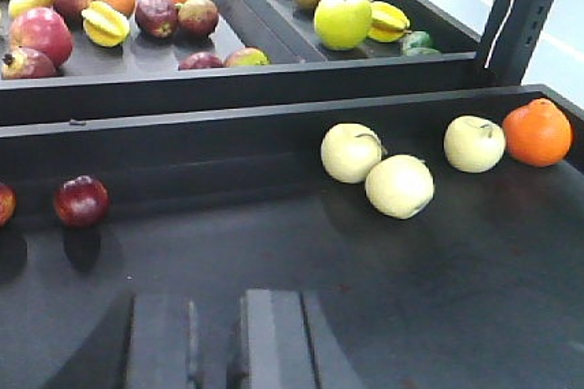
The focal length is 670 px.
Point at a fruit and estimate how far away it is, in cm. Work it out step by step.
Location: (538, 131)
Opposite edges: (524, 106), (551, 163)
Size in the image = sqrt((551 - 524)^2 + (163 - 106)^2) = 63 px
True size ≈ 9.1 cm
Distance from the camera = focal length * true size / size in the image = 670 * 9.1 / 63 = 96.8 cm
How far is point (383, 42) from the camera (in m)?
1.313
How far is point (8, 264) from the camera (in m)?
0.732
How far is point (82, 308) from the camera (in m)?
0.690
